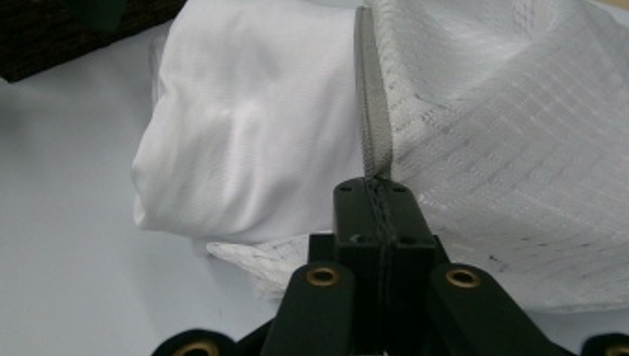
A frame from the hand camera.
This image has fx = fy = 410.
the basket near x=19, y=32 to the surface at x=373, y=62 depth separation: 21.2cm
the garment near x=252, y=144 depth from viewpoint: 14.9cm
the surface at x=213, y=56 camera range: 16.2cm
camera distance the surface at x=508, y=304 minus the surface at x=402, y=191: -3.4cm
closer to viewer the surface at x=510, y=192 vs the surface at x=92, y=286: The surface at x=510, y=192
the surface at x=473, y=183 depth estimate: 10.8cm
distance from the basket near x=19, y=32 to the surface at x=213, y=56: 26.6cm
